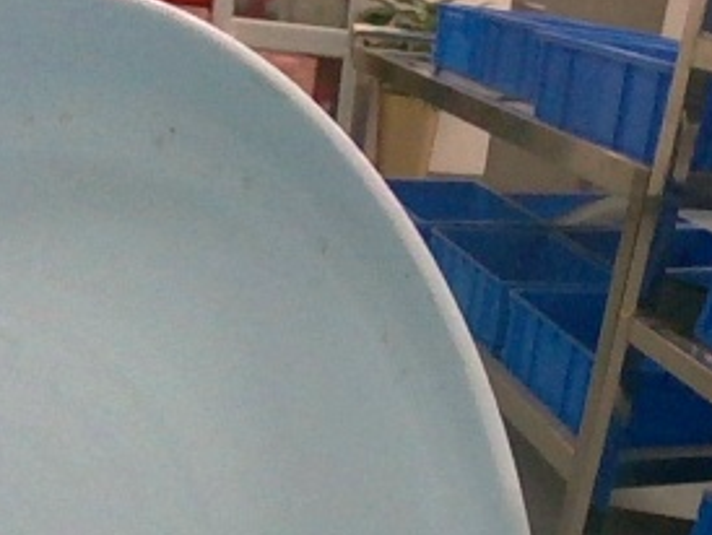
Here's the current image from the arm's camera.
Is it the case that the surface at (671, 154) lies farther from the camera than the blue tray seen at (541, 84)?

no

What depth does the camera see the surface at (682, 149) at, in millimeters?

about 1513 millimeters

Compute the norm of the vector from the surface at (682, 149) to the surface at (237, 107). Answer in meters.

about 1.482 meters

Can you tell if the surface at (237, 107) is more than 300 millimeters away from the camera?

no

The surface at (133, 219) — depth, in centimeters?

about 13.9 centimeters

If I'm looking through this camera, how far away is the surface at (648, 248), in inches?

about 61.6 inches

